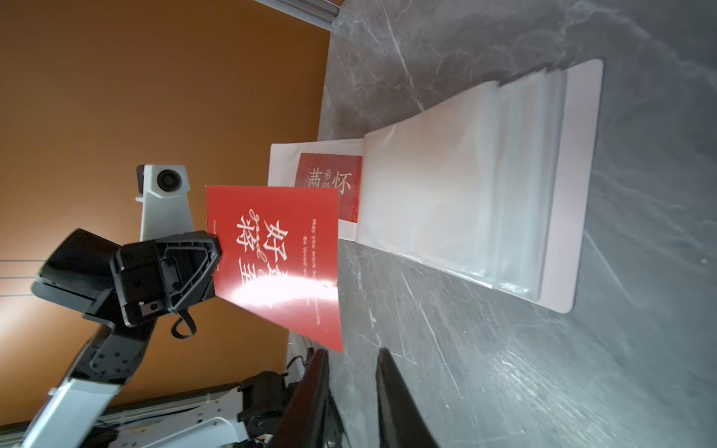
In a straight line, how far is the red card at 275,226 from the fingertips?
About 10.7 centimetres
